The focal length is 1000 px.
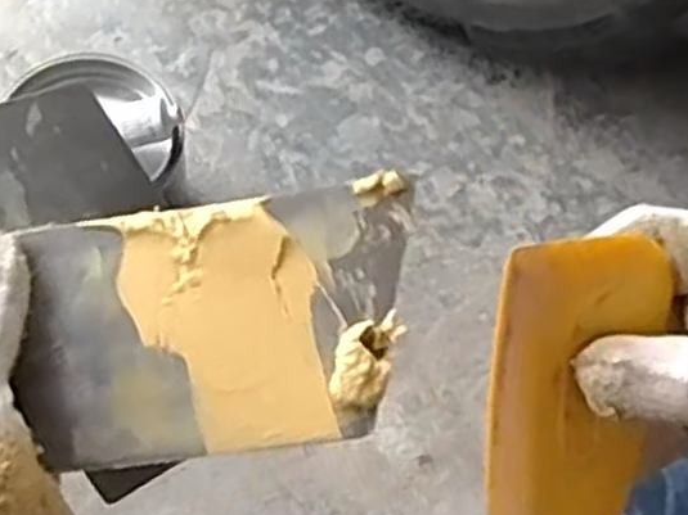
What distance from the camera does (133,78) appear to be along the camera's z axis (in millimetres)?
785

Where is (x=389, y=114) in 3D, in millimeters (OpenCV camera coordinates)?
(41, -139, 969)

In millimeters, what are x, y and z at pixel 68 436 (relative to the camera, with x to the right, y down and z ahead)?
(-83, 53, 298)

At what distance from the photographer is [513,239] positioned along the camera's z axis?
3.058 ft

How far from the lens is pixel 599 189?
954 millimetres

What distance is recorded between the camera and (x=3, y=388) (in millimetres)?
269

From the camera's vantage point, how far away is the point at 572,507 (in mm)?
321

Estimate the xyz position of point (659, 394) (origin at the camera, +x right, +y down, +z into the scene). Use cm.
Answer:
(8.8, 3.8, 30.4)

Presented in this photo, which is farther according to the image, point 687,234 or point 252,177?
point 252,177

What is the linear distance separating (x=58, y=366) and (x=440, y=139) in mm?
704

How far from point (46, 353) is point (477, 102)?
0.735 metres

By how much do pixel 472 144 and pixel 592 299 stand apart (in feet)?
2.193

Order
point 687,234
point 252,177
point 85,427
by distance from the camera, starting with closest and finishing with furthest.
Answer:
1. point 85,427
2. point 687,234
3. point 252,177

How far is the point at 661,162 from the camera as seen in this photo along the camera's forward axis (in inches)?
38.42

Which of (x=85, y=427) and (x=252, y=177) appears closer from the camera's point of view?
(x=85, y=427)

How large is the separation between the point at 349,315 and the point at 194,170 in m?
0.653

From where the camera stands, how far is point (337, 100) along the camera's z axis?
0.970m

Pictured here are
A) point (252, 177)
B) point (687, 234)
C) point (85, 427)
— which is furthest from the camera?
point (252, 177)

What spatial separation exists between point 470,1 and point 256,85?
0.718 feet

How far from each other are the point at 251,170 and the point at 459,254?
0.204 meters

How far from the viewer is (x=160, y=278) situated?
0.987ft

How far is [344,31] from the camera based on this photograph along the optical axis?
99.3 centimetres
